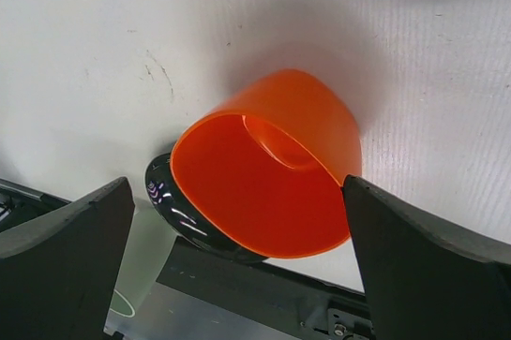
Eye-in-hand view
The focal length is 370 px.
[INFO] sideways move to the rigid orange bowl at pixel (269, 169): 0.023 m to the right
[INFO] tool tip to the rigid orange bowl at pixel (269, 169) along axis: 0.084 m
